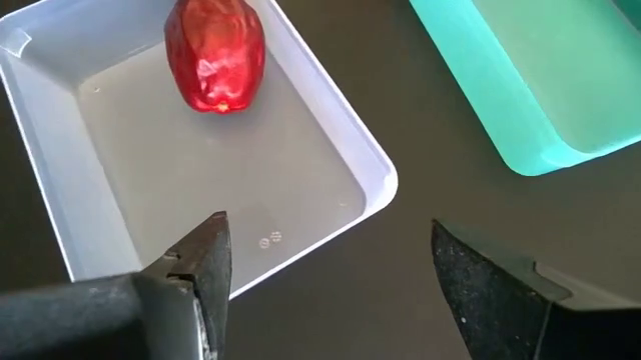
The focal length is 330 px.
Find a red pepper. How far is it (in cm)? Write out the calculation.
Position in the image: (214, 36)
Edge pixels: (167, 57), (264, 57)
Apparent size = 264 − 167 = 97 px
Physical size ≈ 7.1 cm
Depth = focal length × physical size ÷ apparent size = 330 × 7.1 ÷ 97 = 24.2 cm
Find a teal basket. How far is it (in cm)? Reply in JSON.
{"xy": [542, 55], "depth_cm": 30.0}
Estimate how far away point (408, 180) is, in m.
0.270
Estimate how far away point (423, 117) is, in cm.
28.8
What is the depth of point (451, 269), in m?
0.089
